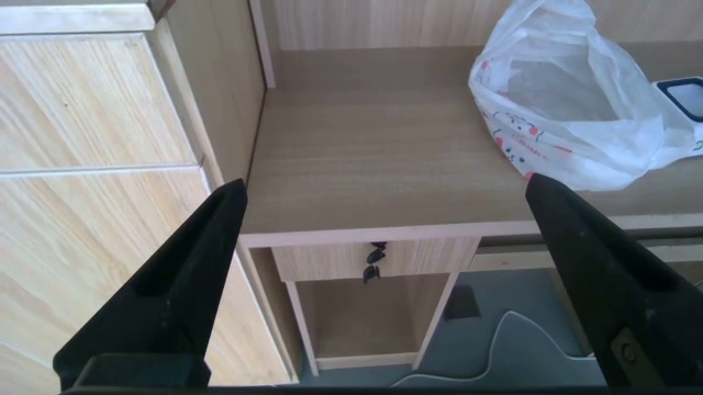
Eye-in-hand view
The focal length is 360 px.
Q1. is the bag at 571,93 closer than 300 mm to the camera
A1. no

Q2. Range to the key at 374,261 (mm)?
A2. 488 mm

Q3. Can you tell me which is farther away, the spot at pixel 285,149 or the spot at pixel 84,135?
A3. the spot at pixel 285,149

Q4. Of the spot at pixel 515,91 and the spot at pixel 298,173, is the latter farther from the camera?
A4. no

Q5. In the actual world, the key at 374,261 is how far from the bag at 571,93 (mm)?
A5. 448 mm

